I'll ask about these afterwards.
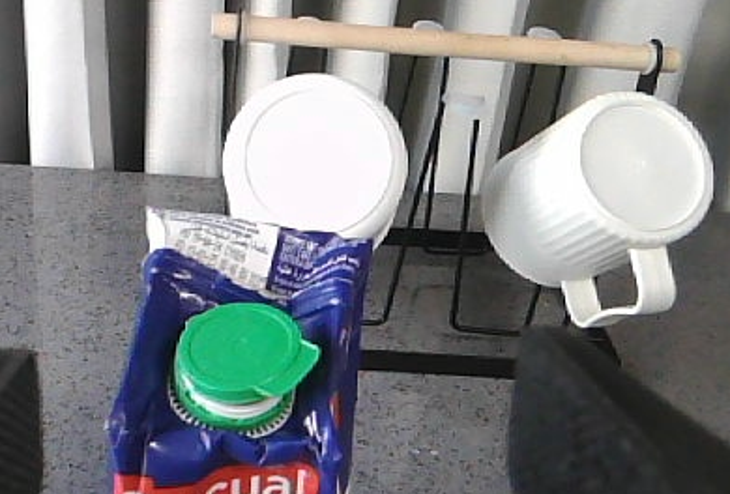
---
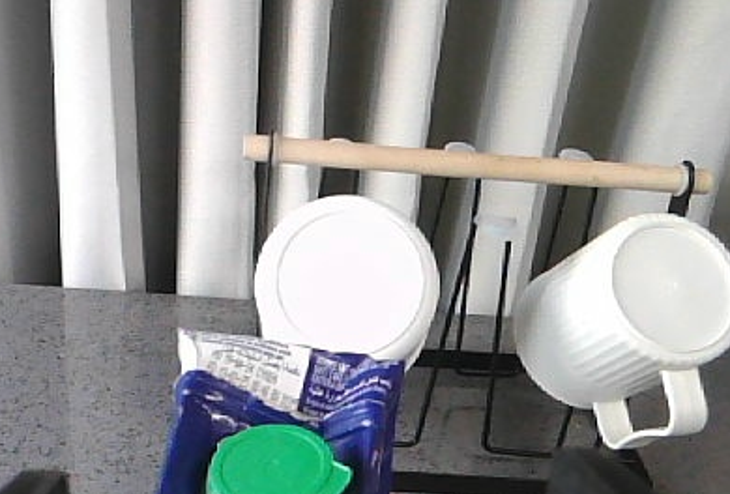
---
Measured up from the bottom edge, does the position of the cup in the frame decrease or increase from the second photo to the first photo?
increase
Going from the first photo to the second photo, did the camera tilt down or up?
up
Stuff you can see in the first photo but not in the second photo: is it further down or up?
down
